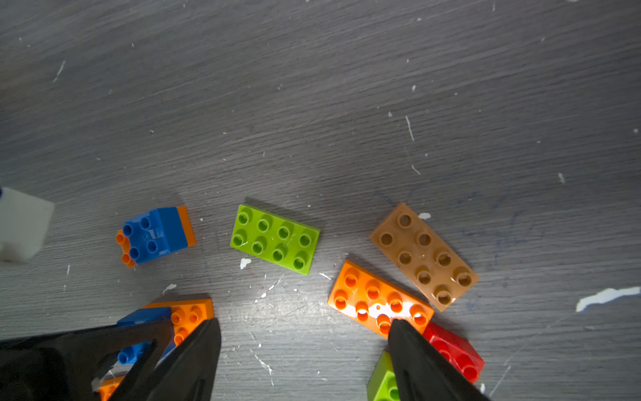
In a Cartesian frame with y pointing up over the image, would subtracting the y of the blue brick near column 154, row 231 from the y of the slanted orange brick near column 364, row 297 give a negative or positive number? negative
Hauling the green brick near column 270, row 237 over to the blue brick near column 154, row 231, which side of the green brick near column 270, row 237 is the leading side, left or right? left
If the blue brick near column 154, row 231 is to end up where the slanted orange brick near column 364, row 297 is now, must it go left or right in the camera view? right
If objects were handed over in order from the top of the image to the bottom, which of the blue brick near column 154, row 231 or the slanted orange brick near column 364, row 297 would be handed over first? the blue brick
